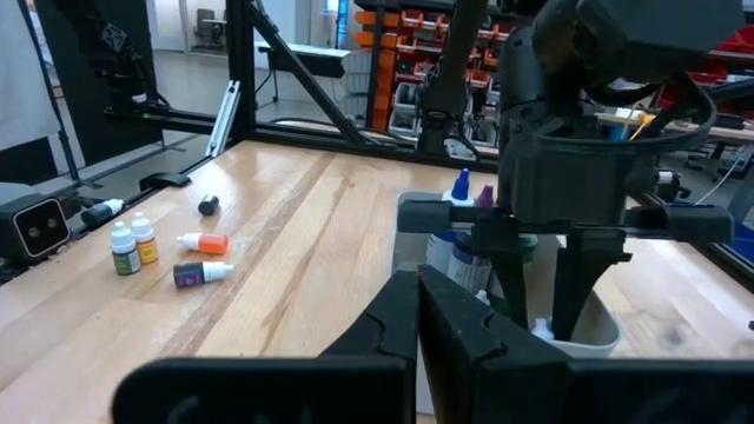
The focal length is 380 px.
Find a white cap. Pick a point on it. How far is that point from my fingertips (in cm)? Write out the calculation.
Where the fingertips would meet: pixel (415, 279), depth ≈ 10.9 cm
White cap: pixel (121, 236), depth ≈ 32.7 cm
Ahead = object depth - fingertip depth = 32.7 - 10.9 = 21.8 cm
Right of the fingertips ≈ -23.2 cm
Down from the fingertips ≈ 0.0 cm
Total distance = √(ahead² + right² + down²) = √(21.8² + (-23.2)² + 0.0²) = 31.8 cm
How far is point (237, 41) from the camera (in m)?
0.646
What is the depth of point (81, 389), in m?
0.238
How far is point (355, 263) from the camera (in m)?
0.398
